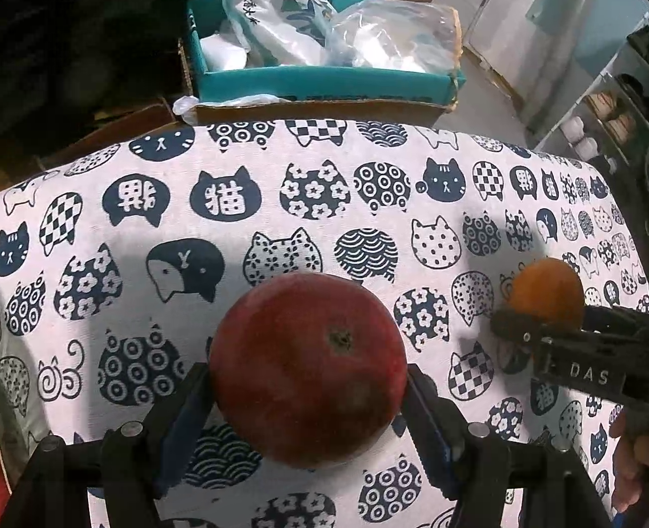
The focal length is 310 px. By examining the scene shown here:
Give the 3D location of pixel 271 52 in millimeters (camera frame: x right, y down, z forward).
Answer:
(-59, -258, 307)

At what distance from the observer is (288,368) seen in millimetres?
78

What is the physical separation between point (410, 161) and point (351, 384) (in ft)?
0.55

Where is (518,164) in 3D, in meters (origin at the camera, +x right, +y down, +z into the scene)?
(0.183, -0.095, 0.239)

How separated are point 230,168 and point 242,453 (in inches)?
5.80

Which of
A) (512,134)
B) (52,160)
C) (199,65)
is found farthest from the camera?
(512,134)

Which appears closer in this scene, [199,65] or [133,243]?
[133,243]

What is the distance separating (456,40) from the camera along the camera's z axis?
0.948 ft

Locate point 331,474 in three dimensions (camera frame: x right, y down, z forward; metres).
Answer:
(0.005, 0.100, 0.123)

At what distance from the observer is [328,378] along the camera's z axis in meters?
0.08

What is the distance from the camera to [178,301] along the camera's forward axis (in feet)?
0.43

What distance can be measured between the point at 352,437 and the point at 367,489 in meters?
0.08

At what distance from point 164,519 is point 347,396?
103 millimetres

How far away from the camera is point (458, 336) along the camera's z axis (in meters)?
0.18

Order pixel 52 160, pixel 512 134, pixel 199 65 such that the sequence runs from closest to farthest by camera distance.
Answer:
pixel 199 65
pixel 52 160
pixel 512 134

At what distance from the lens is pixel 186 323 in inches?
4.99

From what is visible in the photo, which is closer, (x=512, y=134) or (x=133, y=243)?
(x=133, y=243)

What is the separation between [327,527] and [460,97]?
4.466ft

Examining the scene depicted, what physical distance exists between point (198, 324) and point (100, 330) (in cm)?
4.7

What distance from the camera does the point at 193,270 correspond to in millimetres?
142

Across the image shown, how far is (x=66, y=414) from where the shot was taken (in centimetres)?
9.1

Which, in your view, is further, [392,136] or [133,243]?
[392,136]

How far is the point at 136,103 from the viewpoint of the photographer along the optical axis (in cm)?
49.7
